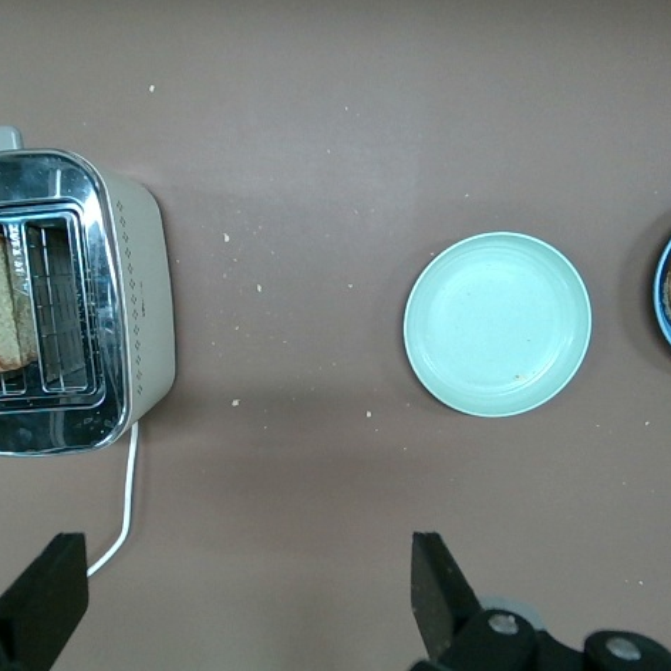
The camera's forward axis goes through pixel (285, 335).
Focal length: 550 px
[request] Where is the toaster located with respect to the camera? Answer as x, y, z in cm, with axes x right, y forward, z up.
[reply] (-16.1, 42.8, 8.5)
